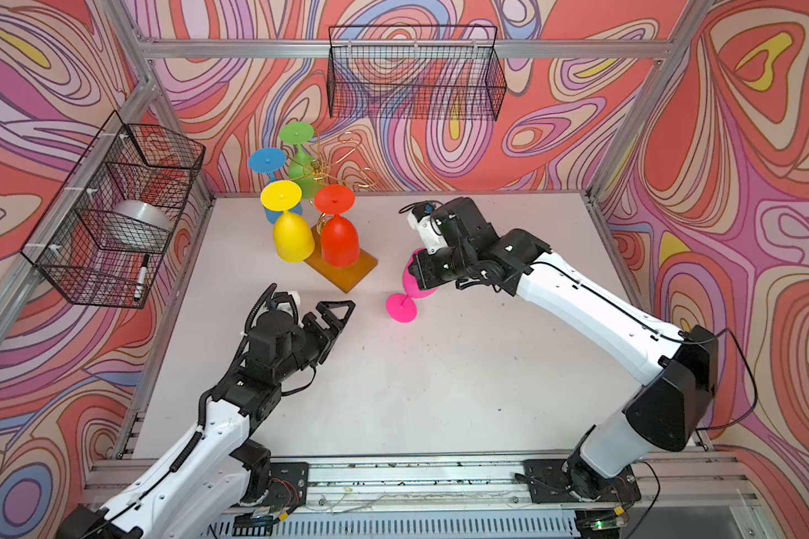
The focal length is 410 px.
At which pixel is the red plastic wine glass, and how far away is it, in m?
(341, 245), 0.840 m
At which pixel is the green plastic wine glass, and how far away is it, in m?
(302, 169), 0.841 m
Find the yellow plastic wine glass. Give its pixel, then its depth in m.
(294, 242), 0.840 m
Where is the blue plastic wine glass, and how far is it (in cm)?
(269, 161), 82.4 cm
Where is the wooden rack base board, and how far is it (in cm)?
(347, 278), 102.6 cm
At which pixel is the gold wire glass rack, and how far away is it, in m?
(328, 156), 1.183 m
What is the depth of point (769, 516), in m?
0.717
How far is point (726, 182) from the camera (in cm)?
79.3
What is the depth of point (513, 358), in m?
0.909
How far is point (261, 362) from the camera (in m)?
0.616
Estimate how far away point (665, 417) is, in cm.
44.2
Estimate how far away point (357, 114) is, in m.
1.087
